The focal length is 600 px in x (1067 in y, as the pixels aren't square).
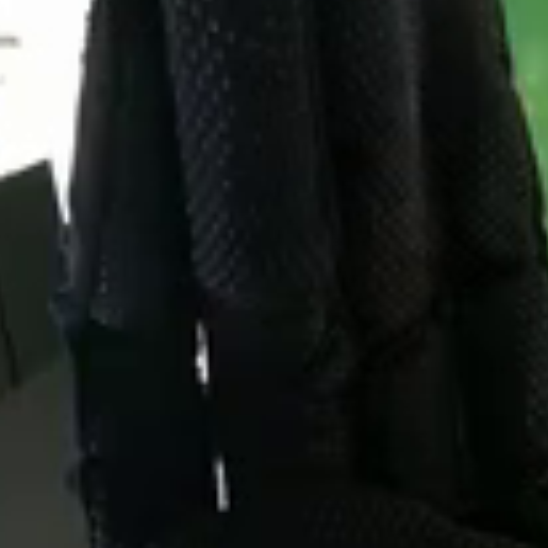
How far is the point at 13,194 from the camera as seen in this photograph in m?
0.810

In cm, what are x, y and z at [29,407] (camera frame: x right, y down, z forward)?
(-30.6, 9.3, 81.4)

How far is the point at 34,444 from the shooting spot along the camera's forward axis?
2.681 feet

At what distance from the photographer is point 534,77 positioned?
1297 millimetres

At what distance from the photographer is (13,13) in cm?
293.6

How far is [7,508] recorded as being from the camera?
80.0cm

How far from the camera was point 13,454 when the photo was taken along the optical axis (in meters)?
0.802

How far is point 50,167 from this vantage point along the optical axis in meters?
0.844

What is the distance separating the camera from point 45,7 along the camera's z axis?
112.78 inches

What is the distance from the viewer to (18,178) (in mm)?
817
